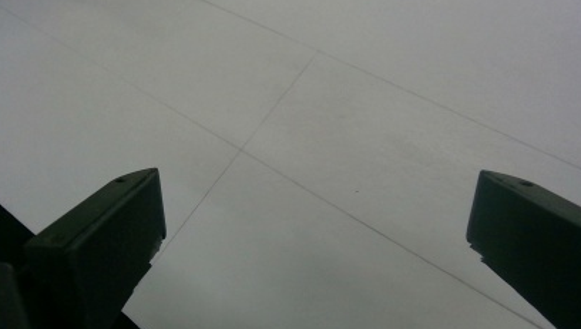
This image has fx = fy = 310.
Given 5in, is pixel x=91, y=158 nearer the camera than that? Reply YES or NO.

NO

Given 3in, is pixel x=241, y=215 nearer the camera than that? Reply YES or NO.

NO

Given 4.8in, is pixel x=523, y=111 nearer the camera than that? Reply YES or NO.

NO

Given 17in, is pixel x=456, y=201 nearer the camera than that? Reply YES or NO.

YES

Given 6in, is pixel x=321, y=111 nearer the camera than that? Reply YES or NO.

NO

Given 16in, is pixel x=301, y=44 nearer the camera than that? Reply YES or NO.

YES

